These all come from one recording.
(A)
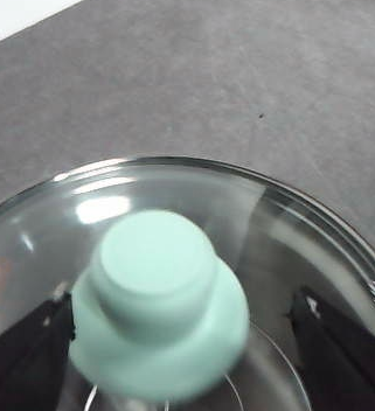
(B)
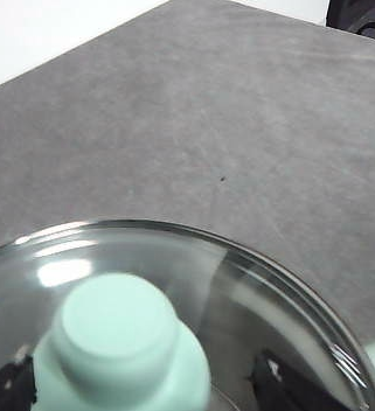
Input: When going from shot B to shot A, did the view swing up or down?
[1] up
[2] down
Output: 2
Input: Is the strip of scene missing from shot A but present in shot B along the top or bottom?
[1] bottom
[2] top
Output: 2
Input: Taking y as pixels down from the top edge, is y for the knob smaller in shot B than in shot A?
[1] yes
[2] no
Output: 2
